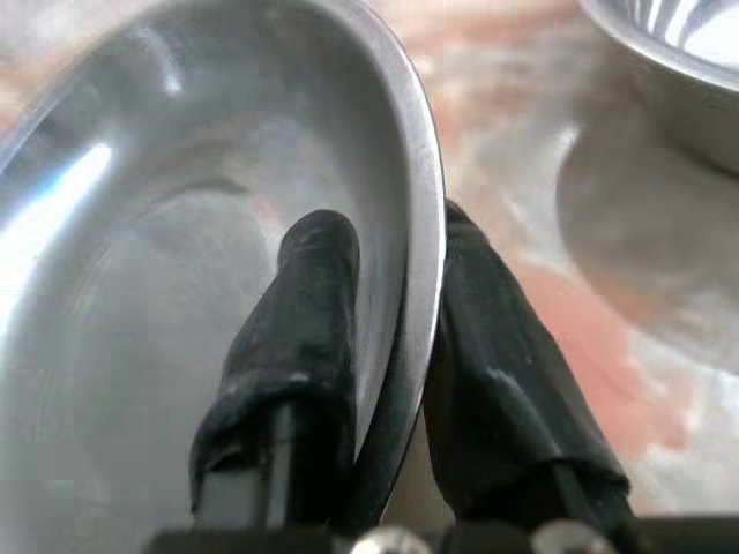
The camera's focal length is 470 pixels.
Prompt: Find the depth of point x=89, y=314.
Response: 16 cm

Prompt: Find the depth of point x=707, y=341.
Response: 10 cm

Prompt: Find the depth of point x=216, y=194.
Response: 15 cm

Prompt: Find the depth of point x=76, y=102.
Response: 17 cm

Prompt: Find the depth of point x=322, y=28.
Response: 11 cm

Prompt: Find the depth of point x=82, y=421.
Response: 14 cm

